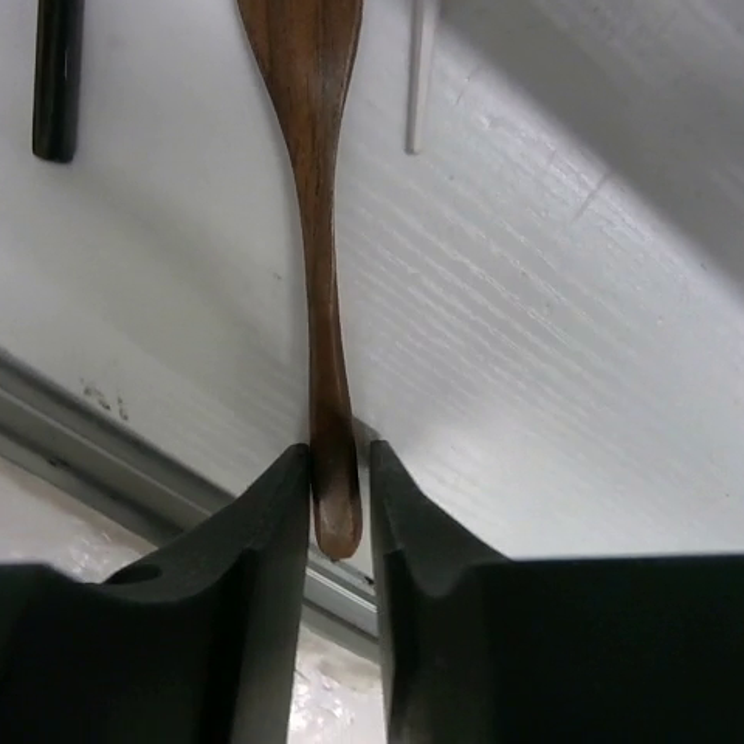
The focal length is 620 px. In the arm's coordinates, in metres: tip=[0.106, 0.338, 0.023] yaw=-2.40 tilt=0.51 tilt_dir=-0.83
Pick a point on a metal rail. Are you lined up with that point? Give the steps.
Metal rail: at (2, 413)
Spot straight below the gripper: (339, 455)
Error right in the image ≈ -0.082 m
Error up in the image ≈ 0.011 m
Image right, in the arm's axes = (cos(yaw), sin(yaw)) = (cos(-2.40), sin(-2.40)) = (-0.737, -0.675)
Image up, in the arm's axes = (-sin(yaw), cos(yaw)) = (0.675, -0.737)
Move = error right × image right + error up × image up = -0.082 × (-0.737, -0.675) + 0.011 × (0.675, -0.737) = (0.068, 0.047) m
New position = tip + move = (0.106, 0.338) + (0.068, 0.047) = (0.174, 0.385) m
Distance to move = √(0.068² + 0.047²) = 0.083 m
Lined up (within 0.02 m)? 0.083 ≥ 0.02, so no
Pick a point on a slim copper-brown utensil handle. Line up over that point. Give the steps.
Slim copper-brown utensil handle: at (312, 233)
Spot straight below the gripper: (339, 455)
Error right in the image ≈ -0.005 m
Error up in the image ≈ 0.054 m
Image right, in the arm's axes = (cos(yaw), sin(yaw)) = (cos(-2.40), sin(-2.40)) = (-0.737, -0.675)
Image up, in the arm's axes = (-sin(yaw), cos(yaw)) = (0.675, -0.737)
Move = error right × image right + error up × image up = -0.005 × (-0.737, -0.675) + 0.054 × (0.675, -0.737) = (0.040, -0.036) m
New position = tip + move = (0.106, 0.338) + (0.040, -0.036) = (0.146, 0.302) m
Distance to move = √(0.040² + (-0.036)²) = 0.054 m
Lined up before the move (within 0.02 m)? 0.054 ≥ 0.02, so no
